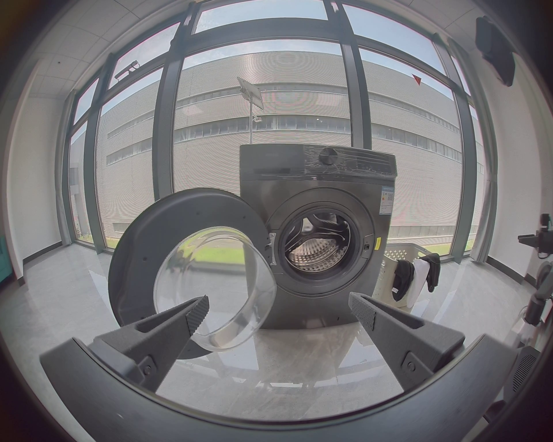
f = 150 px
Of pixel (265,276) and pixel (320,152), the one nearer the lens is pixel (265,276).
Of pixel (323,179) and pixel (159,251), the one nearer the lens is pixel (159,251).
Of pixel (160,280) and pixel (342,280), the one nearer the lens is pixel (160,280).
